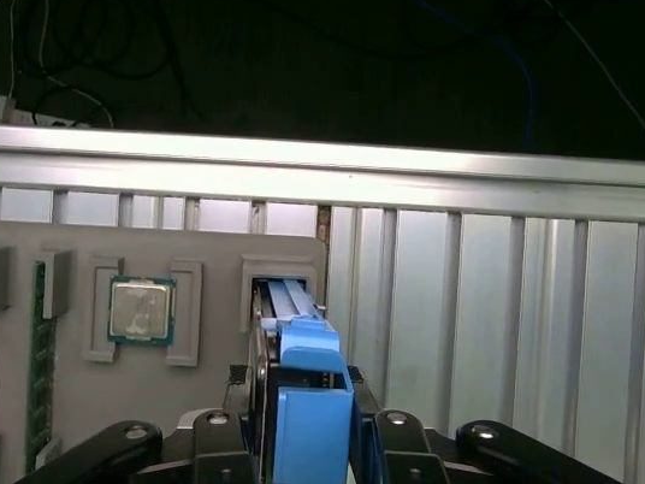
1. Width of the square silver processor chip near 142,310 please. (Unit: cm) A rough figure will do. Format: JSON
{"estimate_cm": 4}
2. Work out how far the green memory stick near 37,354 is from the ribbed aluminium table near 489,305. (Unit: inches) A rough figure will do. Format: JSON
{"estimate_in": 10}
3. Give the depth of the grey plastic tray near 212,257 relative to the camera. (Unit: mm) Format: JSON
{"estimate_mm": 278}
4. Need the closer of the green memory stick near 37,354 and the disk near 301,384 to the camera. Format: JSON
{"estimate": "disk"}
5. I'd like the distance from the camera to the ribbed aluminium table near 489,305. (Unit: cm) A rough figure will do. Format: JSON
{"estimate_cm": 29}
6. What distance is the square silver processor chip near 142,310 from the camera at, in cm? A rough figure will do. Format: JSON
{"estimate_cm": 27}
